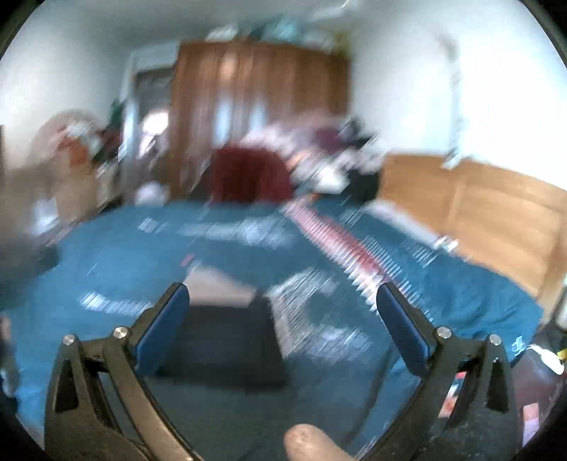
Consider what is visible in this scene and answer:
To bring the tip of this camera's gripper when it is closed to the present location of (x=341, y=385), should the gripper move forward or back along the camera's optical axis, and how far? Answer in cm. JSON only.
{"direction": "forward", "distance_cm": 18.6}

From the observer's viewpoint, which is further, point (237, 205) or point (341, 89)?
point (341, 89)

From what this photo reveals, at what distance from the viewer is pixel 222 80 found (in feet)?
5.959

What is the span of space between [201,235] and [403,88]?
5.548 ft

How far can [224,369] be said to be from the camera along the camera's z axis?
1.099ft

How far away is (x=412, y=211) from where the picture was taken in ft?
3.725

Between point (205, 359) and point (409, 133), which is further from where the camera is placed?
point (409, 133)

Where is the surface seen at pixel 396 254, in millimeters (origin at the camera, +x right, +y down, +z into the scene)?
(406, 101, 690)

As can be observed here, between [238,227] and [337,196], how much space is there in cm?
81.4

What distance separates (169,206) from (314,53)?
2170mm

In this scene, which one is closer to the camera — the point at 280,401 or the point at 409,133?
the point at 280,401

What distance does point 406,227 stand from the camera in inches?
40.40

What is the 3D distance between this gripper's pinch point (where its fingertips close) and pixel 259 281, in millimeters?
537

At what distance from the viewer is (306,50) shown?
181.8 cm

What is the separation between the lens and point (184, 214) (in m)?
1.190

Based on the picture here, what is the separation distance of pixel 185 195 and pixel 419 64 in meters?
2.392

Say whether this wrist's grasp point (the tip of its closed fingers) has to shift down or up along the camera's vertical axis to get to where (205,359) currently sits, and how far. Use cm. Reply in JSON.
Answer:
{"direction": "down", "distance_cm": 22.5}

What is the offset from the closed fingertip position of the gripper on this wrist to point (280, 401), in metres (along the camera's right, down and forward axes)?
(-0.003, 0.270, 0.159)

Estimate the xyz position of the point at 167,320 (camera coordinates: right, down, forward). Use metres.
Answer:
(-0.051, 0.042, 0.081)

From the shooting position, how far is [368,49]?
1.527m

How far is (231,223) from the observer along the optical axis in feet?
3.700

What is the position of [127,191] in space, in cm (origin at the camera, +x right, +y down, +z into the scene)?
(-181.9, -40.4, 207.5)

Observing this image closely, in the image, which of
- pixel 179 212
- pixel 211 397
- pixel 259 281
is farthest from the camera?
pixel 179 212

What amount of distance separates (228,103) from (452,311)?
7.632ft

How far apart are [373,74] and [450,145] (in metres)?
1.226

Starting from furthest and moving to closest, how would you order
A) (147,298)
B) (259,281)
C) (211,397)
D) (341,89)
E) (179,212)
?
(341,89) → (179,212) → (259,281) → (147,298) → (211,397)

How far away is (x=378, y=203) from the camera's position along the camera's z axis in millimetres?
1423
